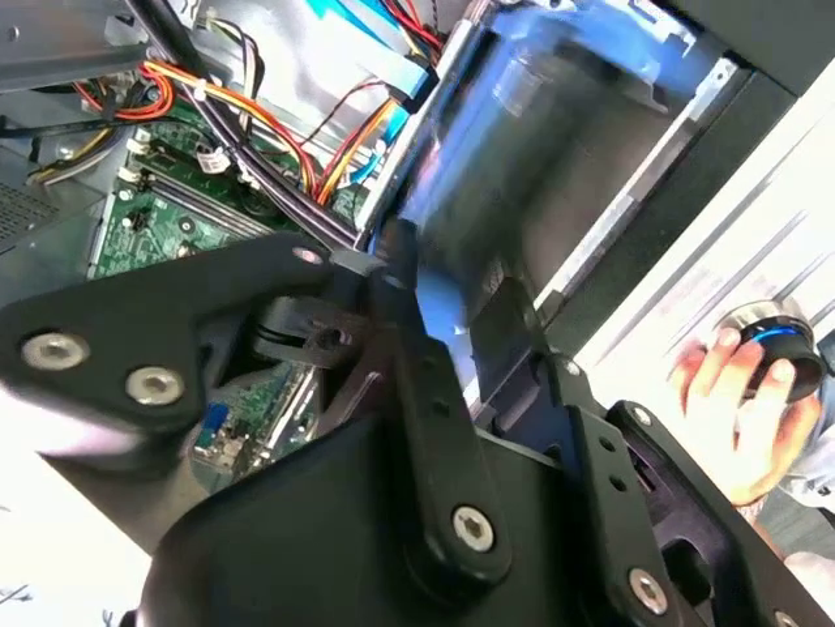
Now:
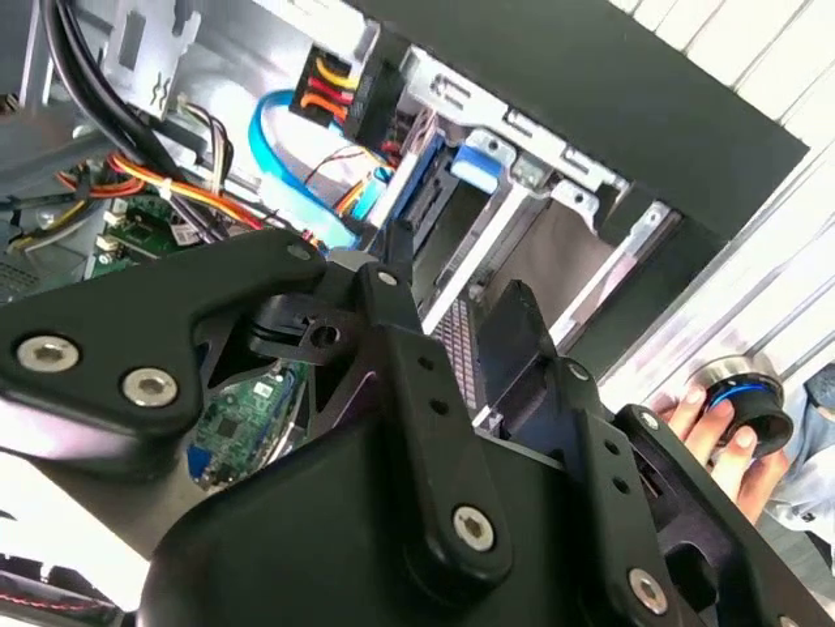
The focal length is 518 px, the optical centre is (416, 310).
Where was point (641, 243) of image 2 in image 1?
[705, 106]
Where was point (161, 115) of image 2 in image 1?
[191, 27]
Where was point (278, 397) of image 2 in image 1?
hidden
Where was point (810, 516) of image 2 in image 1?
[826, 490]
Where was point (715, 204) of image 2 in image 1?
[788, 53]
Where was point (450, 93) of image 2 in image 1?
out of view
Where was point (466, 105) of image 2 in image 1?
out of view
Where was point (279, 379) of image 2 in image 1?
hidden
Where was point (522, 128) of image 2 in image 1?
out of view
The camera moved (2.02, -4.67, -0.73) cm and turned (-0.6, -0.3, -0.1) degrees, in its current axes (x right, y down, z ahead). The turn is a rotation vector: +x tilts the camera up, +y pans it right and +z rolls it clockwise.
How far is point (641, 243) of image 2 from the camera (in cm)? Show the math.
Same point in image 1: (705, 106)
Lens distortion: small
Without the rotation = (705, 106) rotated by (0.6, 0.3, 0.1) degrees = (710, 100)
Disparity in y = 100 - 243 = -143 px
Pixels from centre = 100 - 310 = -210 px
Depth = (focal length * move down - pixels from centre * move ahead) / disparity = (518 * (-4.67) - (-210) * (-0.73)) / (-143) = (-2419.06 - 153.3) / (-143) = -2572.36 / (-143) = 18.0 cm
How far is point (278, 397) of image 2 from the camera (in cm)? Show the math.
Same point in image 1: hidden, so can't triangulate
Depth ≈ 41.3 cm
